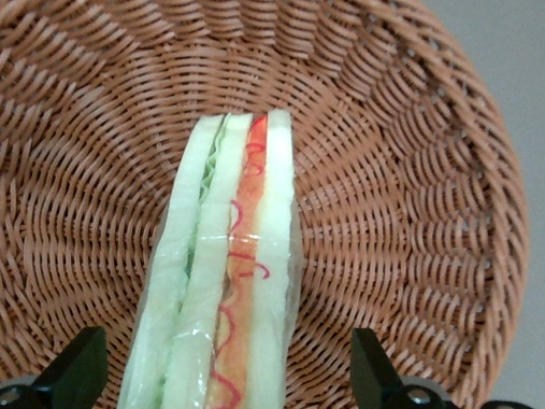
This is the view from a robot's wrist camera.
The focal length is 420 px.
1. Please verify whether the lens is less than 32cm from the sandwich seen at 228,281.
yes
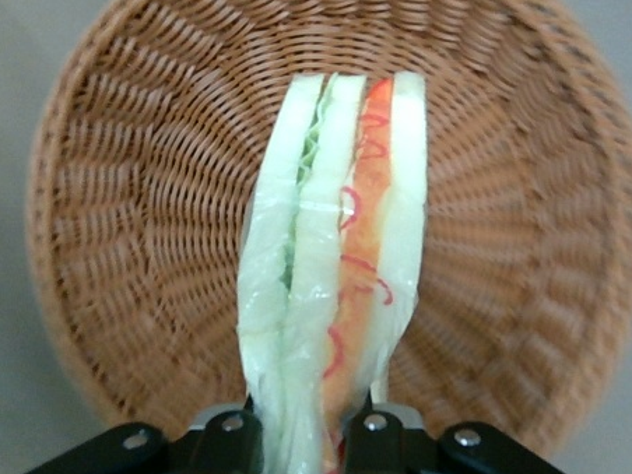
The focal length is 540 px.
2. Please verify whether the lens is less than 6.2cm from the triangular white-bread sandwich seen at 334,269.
no
